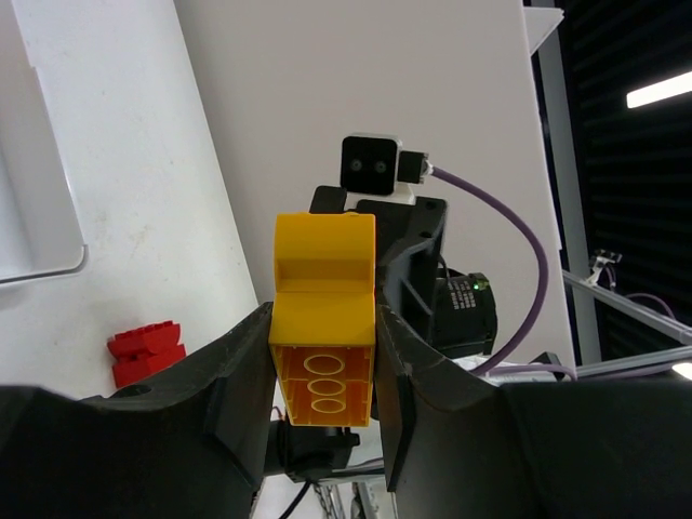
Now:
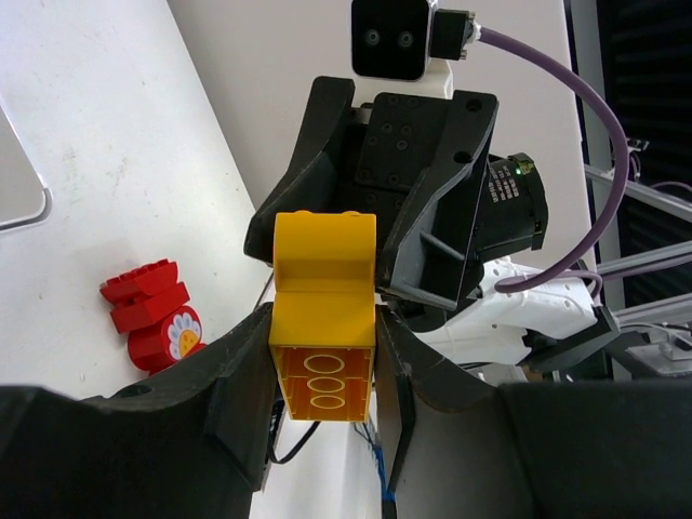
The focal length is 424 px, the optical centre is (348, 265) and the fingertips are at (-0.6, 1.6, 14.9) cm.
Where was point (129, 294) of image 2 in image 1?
[133, 350]
